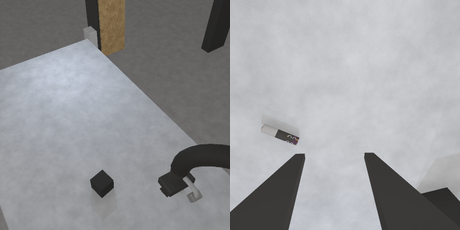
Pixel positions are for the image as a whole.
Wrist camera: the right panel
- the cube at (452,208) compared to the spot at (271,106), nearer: the spot at (271,106)
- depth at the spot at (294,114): 19.3 cm
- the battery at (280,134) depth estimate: 18.9 cm
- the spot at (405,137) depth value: 22.1 cm
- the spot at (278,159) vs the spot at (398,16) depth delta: 4.4 cm
